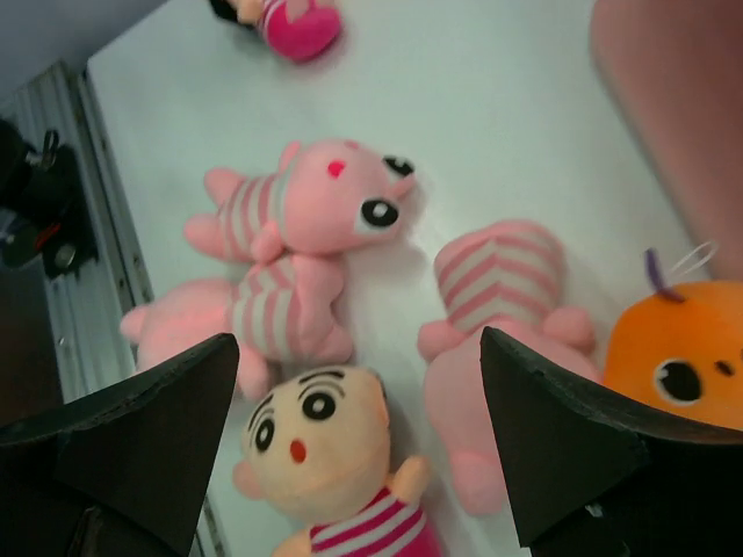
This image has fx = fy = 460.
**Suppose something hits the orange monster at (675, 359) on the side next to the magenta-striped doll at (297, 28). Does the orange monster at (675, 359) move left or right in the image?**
Right

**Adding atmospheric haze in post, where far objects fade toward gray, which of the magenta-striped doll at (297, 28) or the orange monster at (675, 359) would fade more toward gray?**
The magenta-striped doll

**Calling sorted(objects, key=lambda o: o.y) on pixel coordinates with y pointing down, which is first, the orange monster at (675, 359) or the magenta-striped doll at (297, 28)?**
The magenta-striped doll

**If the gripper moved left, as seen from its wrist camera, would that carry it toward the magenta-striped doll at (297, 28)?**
Yes

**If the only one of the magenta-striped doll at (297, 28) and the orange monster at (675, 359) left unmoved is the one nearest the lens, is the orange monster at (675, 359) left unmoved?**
Yes

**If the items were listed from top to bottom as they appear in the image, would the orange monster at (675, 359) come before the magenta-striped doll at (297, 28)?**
No

